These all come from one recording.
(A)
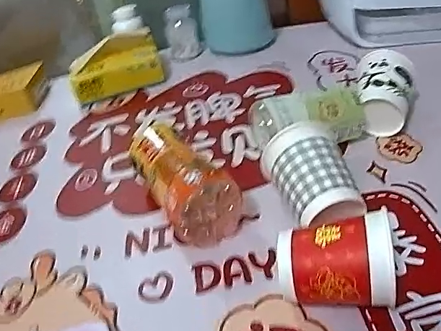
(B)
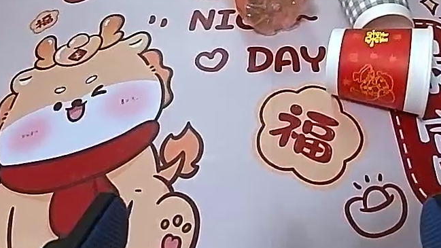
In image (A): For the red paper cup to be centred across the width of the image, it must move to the left.
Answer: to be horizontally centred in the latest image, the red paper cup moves left.
